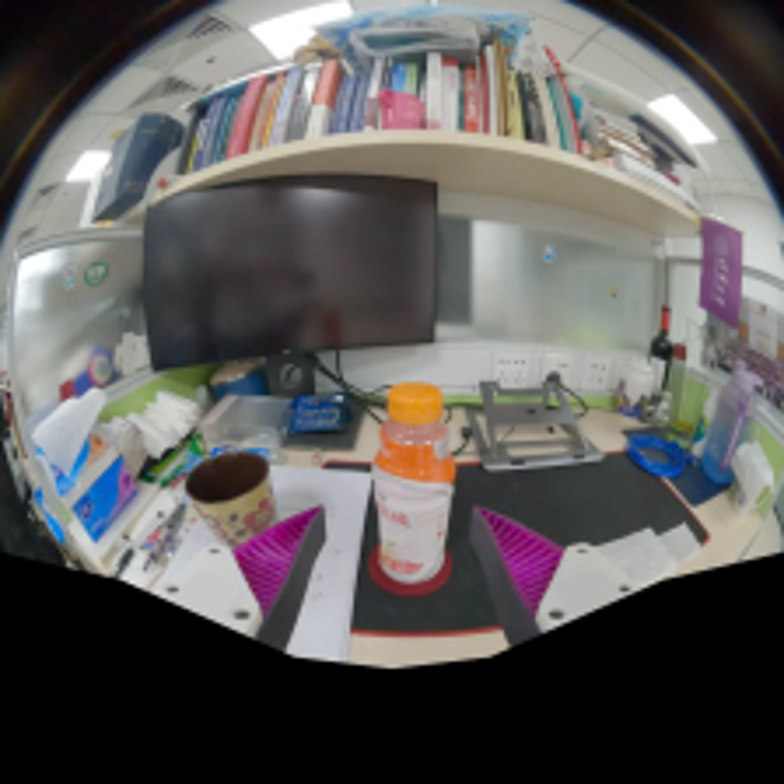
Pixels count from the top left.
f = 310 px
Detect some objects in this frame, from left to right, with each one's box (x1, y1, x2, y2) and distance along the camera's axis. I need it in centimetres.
1. black computer monitor: [144, 175, 438, 371]; 43.5 cm
2. brown paper cup: [186, 452, 276, 546]; 28.8 cm
3. black desk mat: [354, 455, 707, 634]; 33.9 cm
4. red round coaster: [368, 546, 452, 595]; 26.7 cm
5. orange juice bottle: [374, 382, 455, 584]; 19.9 cm
6. gray laptop stand: [466, 374, 606, 472]; 48.7 cm

